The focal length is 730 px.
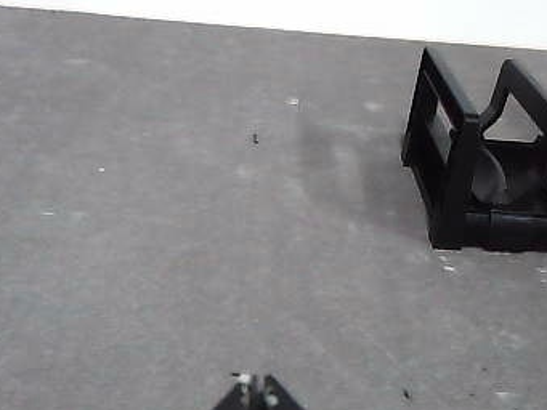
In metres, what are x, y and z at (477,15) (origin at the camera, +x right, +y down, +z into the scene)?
(0.206, -0.192, 0.760)

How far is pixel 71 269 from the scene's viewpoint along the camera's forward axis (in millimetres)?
355

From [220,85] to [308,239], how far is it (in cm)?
23.9

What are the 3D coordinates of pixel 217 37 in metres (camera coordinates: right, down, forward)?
(-0.054, -0.161, 0.714)

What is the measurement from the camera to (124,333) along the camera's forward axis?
12.48 inches

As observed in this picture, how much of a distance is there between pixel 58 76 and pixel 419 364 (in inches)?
15.62

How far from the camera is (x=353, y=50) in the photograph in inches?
28.06

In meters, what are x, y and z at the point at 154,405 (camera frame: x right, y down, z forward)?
(-0.047, 0.079, 0.281)

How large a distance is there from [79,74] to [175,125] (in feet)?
0.41

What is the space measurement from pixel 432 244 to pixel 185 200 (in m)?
0.14

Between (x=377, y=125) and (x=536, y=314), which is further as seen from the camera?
(x=377, y=125)

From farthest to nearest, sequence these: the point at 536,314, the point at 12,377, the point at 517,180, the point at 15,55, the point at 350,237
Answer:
the point at 15,55
the point at 517,180
the point at 350,237
the point at 536,314
the point at 12,377

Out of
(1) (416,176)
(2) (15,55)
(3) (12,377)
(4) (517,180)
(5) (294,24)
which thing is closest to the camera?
(3) (12,377)

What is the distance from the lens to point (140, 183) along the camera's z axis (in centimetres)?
44.1

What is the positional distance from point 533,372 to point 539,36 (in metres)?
0.54

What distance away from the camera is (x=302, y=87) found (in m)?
0.61

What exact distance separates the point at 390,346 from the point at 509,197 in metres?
0.14

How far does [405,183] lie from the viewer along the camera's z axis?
1.552 feet

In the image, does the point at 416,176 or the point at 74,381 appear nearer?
the point at 74,381

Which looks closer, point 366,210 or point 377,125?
point 366,210

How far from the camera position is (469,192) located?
1.318 feet

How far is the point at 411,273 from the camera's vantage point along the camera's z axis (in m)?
0.38

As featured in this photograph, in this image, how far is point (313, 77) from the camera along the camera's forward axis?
2.086ft
